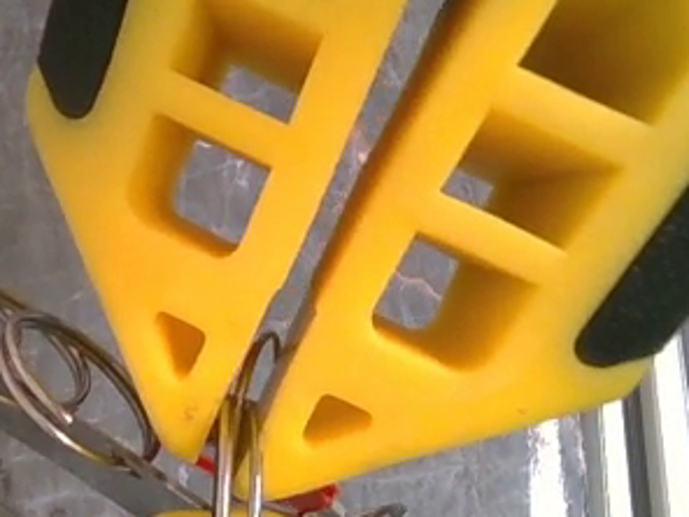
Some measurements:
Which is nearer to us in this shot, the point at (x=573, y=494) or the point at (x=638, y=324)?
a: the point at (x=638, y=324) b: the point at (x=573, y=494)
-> a
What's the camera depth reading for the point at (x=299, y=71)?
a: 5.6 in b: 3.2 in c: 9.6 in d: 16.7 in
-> b
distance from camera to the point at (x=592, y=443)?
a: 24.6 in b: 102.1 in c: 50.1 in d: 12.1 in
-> d
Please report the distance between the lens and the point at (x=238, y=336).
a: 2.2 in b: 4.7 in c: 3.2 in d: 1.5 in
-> c
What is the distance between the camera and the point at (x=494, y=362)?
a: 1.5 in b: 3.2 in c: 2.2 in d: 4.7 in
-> b
